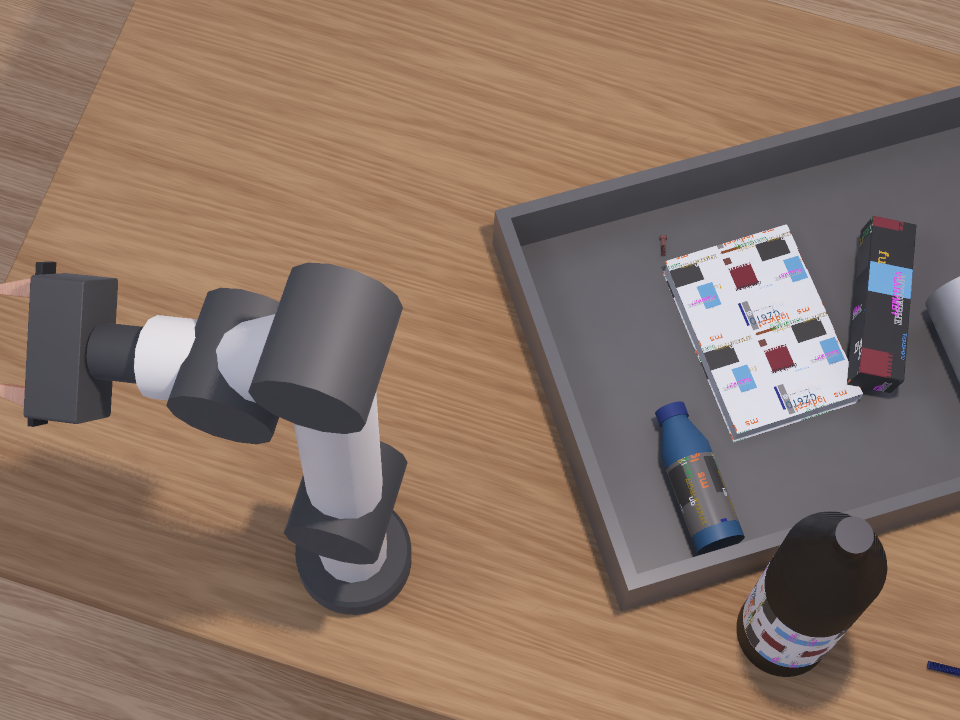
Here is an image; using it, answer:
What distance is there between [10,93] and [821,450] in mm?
1458

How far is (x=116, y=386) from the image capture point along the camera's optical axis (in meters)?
1.79

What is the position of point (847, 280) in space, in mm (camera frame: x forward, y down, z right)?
(1849, -81, 372)

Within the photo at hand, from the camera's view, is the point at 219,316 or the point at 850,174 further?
the point at 850,174

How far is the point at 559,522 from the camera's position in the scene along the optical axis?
1.75 m

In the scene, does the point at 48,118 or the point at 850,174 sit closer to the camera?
the point at 850,174

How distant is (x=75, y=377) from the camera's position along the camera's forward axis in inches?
54.01

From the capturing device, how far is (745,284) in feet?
5.96

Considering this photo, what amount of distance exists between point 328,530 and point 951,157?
2.688 ft

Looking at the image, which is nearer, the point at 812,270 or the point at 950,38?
the point at 812,270

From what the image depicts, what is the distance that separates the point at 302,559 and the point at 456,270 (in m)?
0.34

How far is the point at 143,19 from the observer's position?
6.387 feet

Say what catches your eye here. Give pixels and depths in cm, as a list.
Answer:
- book [760, 333]: 179.7 cm

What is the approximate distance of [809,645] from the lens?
1.58 m

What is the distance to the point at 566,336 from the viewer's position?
1818 millimetres

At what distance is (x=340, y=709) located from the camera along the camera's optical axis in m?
2.37

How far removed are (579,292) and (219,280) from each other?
36.2cm

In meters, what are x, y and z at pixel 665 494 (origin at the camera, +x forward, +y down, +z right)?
(1.758, 0.130, 0.179)
